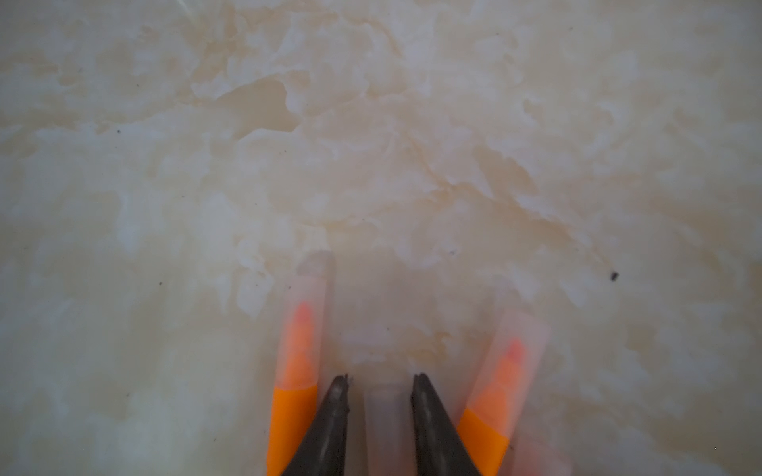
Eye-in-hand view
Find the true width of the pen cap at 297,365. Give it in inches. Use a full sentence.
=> The width of the pen cap at 297,365 is 0.6in.
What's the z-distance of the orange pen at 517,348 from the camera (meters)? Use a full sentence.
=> The camera is separated from the orange pen at 517,348 by 0.098m.
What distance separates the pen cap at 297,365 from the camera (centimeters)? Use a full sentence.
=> The range from the camera to the pen cap at 297,365 is 9.4cm.
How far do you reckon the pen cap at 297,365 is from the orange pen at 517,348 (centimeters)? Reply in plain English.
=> Straight-line distance, the pen cap at 297,365 to the orange pen at 517,348: 8.0cm.
